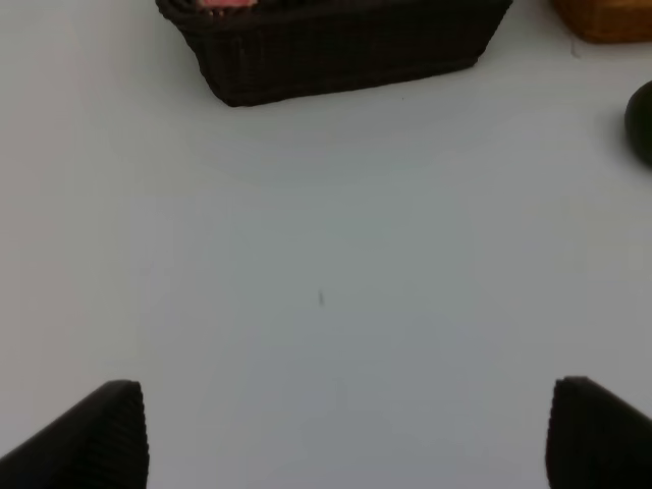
Prompt: For pointing straight at the dark basket located at (336, 46), is the needed shift up or down in the camera frame?
Response: Up

Prompt: How much does the wrist need to advance for the fingertips to be even with the dark basket located at (336, 46)? In inches, please. Round it.
Response: 16 in

